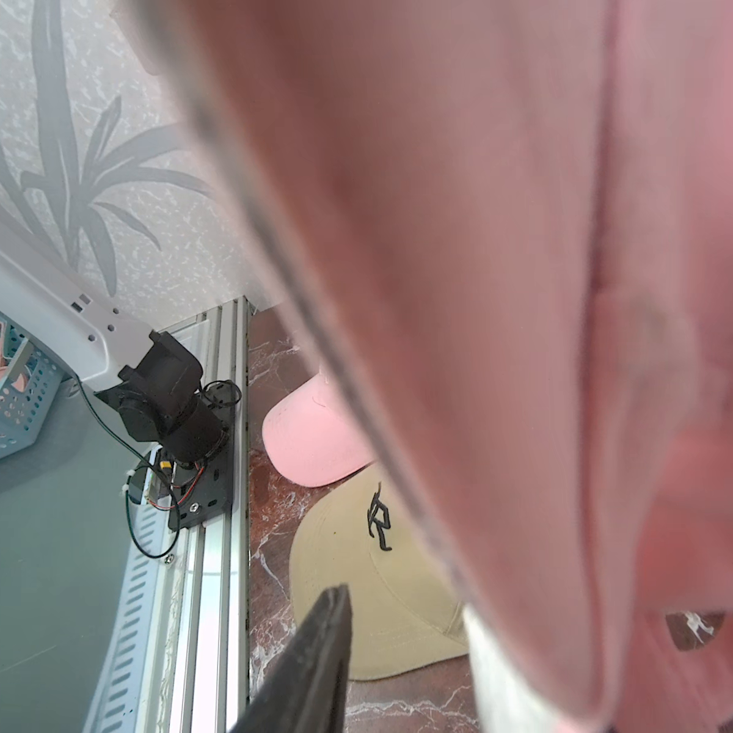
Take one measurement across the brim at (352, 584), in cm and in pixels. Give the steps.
Actual size ≈ 15.8 cm
Edge pixels: (309, 510), (404, 671)
Apparent size = sqrt((404 - 309)^2 + (671 - 510)^2) = 187 px
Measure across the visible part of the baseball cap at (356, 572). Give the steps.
Actual size ≈ 16.4 cm
Edge pixels: (316, 504), (413, 669)
Apparent size = sqrt((413 - 316)^2 + (669 - 504)^2) = 191 px
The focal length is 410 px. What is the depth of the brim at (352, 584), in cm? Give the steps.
Depth = focal length * actual size / apparent size = 410 * 15.8 / 187 = 34.6 cm
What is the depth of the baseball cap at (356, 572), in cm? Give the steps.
Depth = focal length * actual size / apparent size = 410 * 16.4 / 191 = 35.2 cm
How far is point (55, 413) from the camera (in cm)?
66.8
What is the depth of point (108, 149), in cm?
57.4
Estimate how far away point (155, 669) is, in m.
0.37
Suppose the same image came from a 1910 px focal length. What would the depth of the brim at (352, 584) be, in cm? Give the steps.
Depth = focal length * actual size / apparent size = 1910 * 15.8 / 187 = 161.4 cm
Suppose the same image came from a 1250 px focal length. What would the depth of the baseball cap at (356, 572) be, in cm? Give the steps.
Depth = focal length * actual size / apparent size = 1250 * 16.4 / 191 = 107.3 cm
